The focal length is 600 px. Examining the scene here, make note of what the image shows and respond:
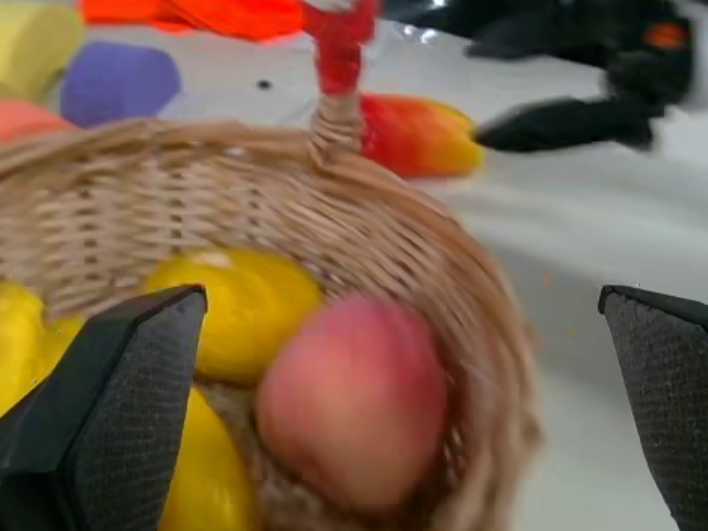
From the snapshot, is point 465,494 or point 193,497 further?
point 193,497

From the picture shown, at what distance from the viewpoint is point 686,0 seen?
0.247m

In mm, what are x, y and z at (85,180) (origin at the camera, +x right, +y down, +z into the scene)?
(-102, -33, 225)

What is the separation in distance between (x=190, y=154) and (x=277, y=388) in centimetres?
9.9

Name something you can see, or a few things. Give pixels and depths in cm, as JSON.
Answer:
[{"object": "peach", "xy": [354, 400], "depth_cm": 18.1}]

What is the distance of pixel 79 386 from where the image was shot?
0.219 ft

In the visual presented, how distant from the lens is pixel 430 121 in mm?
383

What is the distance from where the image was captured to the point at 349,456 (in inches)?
7.09

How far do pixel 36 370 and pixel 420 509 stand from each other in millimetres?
129

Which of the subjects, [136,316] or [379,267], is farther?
[379,267]

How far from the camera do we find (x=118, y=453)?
0.225 feet

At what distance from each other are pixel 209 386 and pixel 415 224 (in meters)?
0.110

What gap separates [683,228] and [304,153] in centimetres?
27.7

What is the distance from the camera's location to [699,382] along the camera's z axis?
0.249 feet

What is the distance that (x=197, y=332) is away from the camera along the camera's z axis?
0.333ft

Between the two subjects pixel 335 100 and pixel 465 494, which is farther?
pixel 335 100

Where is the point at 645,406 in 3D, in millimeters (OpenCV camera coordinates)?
(45, 22, 93)

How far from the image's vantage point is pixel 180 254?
0.825ft
